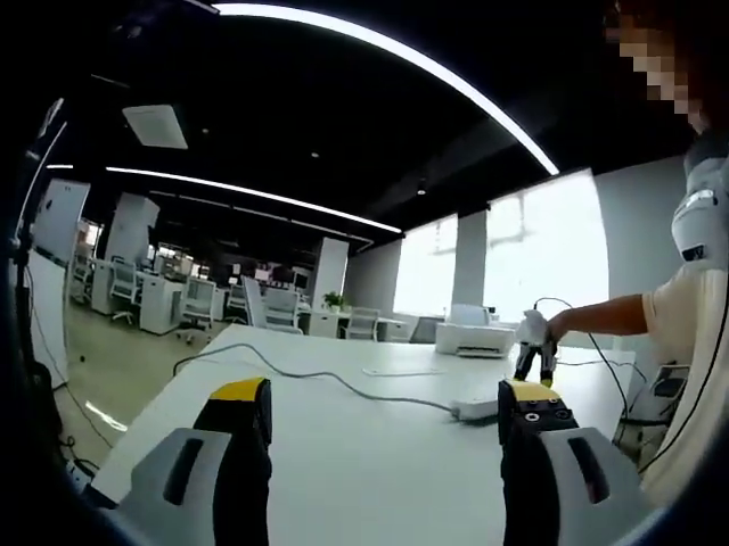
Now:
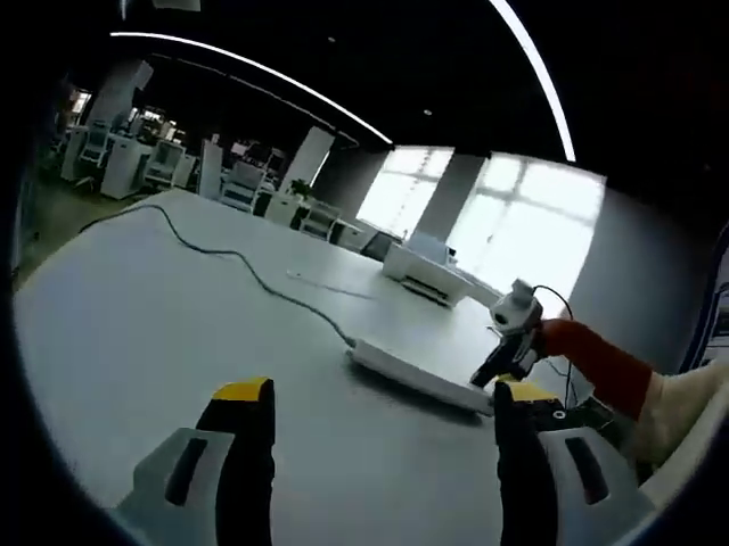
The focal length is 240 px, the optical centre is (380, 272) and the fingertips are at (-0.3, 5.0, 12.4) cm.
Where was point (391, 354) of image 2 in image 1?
[480, 402]
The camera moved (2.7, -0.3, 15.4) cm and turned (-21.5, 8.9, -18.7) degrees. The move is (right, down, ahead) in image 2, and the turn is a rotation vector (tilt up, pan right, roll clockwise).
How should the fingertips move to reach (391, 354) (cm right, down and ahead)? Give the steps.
In image 1: (480, 402)
Lens distortion: too large to triangulate
Depth ~ 28.4 cm
Right of the camera ~ 1.3 cm
Down from the camera ~ 10.2 cm
Offset = (right, down, depth) - fingertips = (1.3, 10.2, 28.4) - (-0.3, 5.0, 12.4) = (1.6, 5.2, 16.0) cm
Would the fingertips close on that exact spot? no
